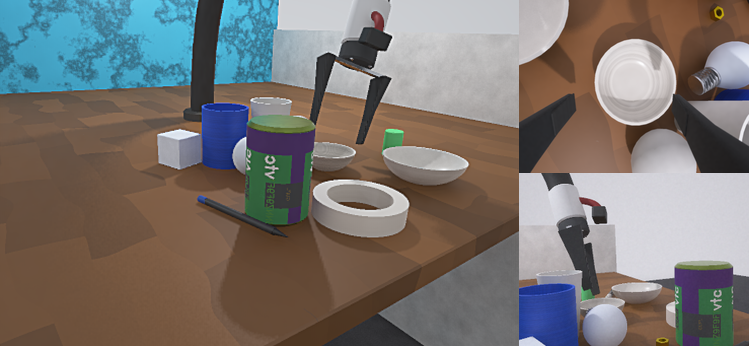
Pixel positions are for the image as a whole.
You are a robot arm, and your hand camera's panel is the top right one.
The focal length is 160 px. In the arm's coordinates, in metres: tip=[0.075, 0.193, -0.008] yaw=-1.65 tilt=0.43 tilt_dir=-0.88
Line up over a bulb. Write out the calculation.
Bulb: at (723, 69)
Where the gripper would land: (614, 98)
Error right in the image ≈ 0.116 m
Error up in the image ≈ 0.033 m
Image right, in the arm's axes = (cos(yaw), sin(yaw)) = (cos(-1.65), sin(-1.65)) = (-0.079, -0.997)
Image up, in the arm's axes = (-sin(yaw), cos(yaw)) = (0.997, -0.079)
Move = error right · image right + error up · image up = 0.116 · (-0.079, -0.997) + 0.033 · (0.997, -0.079) = (0.024, -0.118) m
New position = tip + move = (0.075, 0.193) + (0.024, -0.118) = (0.099, 0.075) m
Length of the move = √(0.024² + (-0.118)²) = 0.120 m
Lined up already (within 0.02 m)? 0.120 ≥ 0.02, so no
